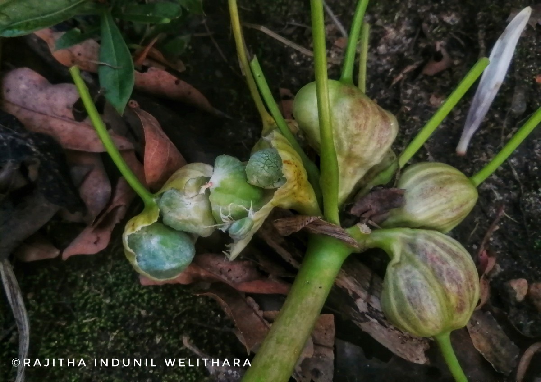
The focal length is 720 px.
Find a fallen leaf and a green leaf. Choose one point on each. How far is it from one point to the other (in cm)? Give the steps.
Fallen leaf: at (143, 80), depth ~ 32.6 cm
Green leaf: at (115, 65), depth ~ 30.4 cm
Gap across the image ~ 0.9 cm
Depth gap = 32.6 - 30.4 = 2.2 cm
Straight-line distance = sqrt(gap across the image**2 + depth gap**2) = sqrt(0.9**2 + 2.2**2) = 2.4 cm
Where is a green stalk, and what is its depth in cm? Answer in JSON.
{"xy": [284, 127], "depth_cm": 31.6}
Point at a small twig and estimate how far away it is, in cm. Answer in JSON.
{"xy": [286, 41], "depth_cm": 35.7}
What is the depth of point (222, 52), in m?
0.355
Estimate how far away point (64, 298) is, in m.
0.321
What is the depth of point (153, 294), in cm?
32.6
